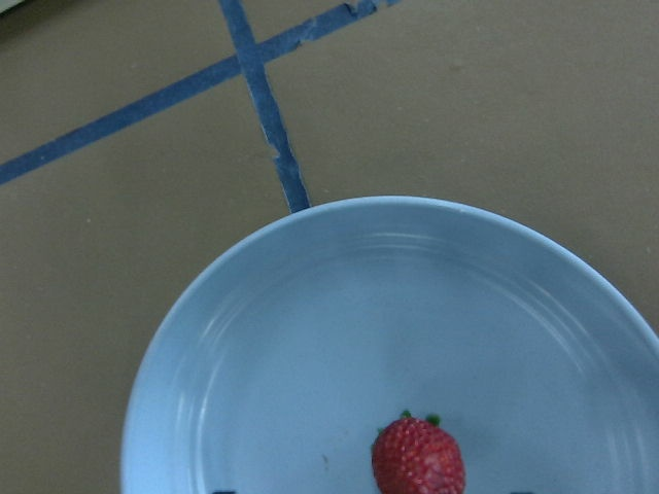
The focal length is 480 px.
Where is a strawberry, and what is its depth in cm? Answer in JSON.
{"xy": [416, 459], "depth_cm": 16.9}
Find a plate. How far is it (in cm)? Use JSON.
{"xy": [309, 340], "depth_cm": 19.4}
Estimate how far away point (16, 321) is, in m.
0.231
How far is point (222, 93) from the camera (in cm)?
21.5
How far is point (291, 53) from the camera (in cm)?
21.0
